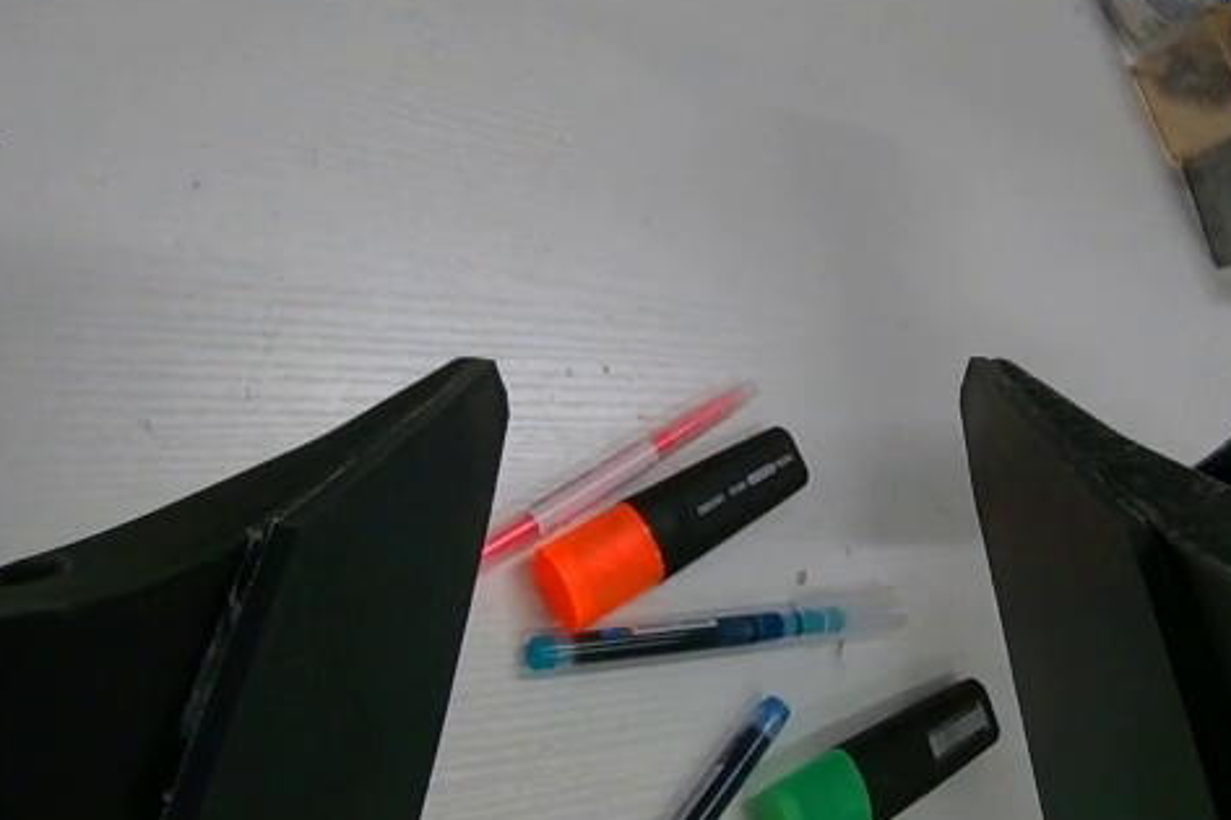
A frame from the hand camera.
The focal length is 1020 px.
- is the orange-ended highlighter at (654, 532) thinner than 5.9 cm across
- yes
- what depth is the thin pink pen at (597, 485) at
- ~30.6 cm
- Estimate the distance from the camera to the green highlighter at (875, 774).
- ~31.2 cm
